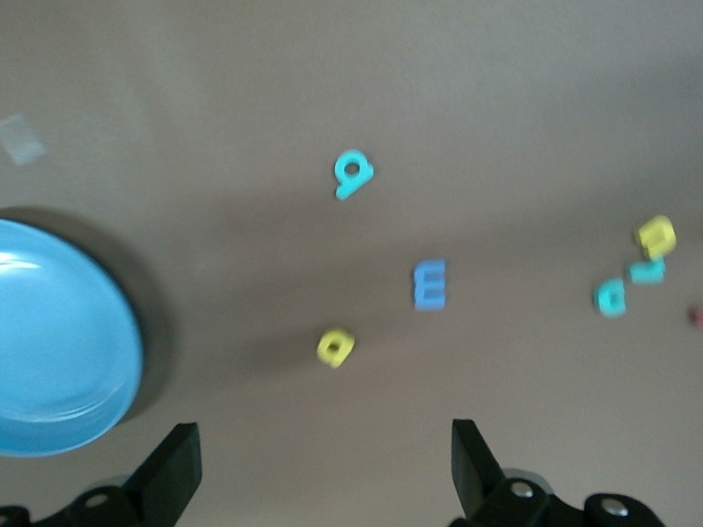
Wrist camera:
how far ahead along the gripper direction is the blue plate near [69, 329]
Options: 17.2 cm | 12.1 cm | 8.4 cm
17.2 cm
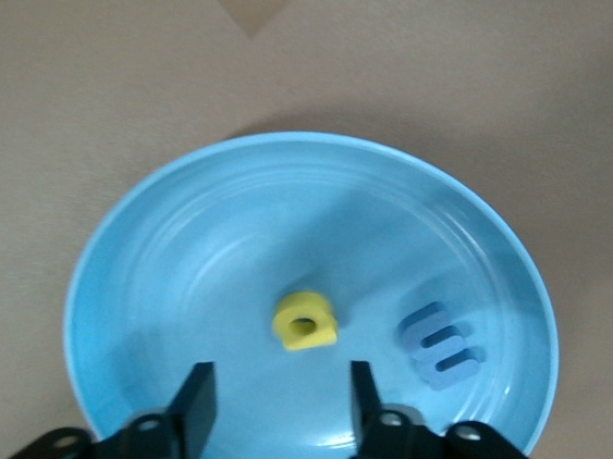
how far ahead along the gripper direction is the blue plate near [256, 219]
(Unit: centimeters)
1.0 cm
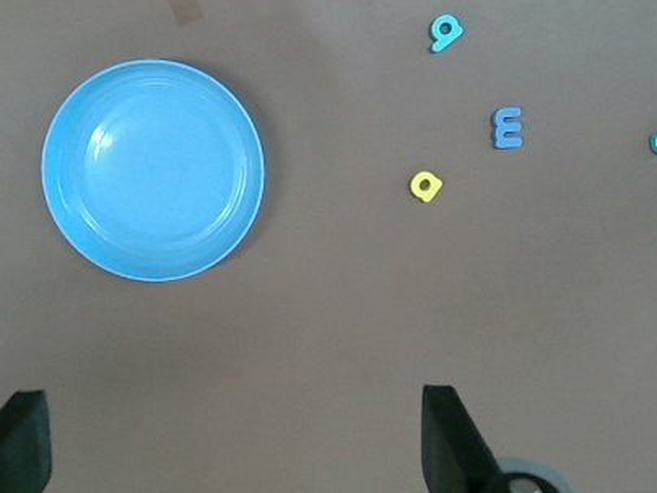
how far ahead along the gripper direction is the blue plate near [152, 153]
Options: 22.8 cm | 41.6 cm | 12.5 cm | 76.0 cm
41.6 cm
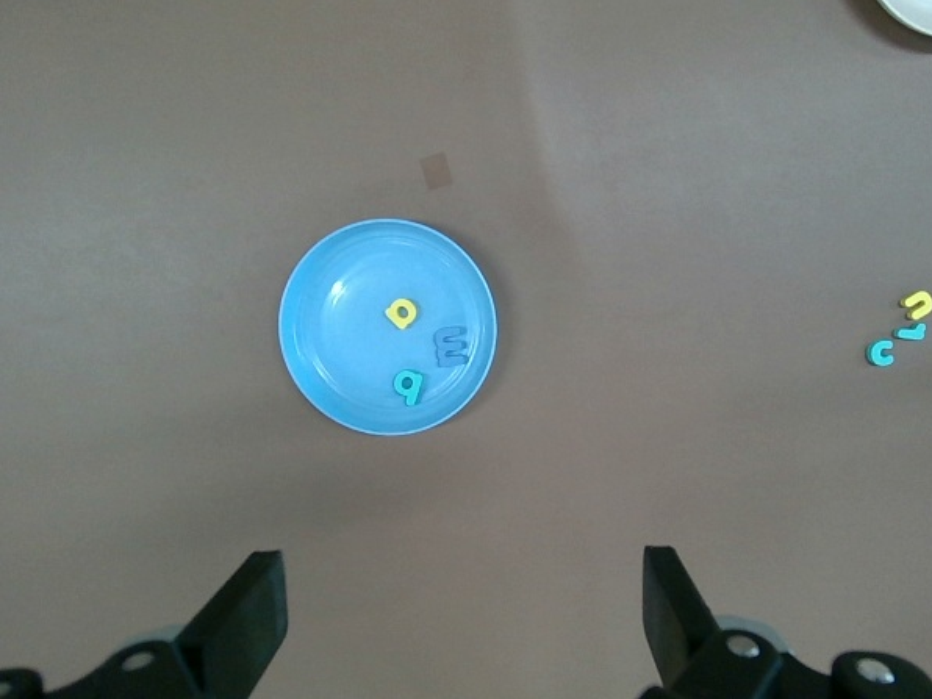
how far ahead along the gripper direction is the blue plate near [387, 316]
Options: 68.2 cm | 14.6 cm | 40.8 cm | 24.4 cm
40.8 cm
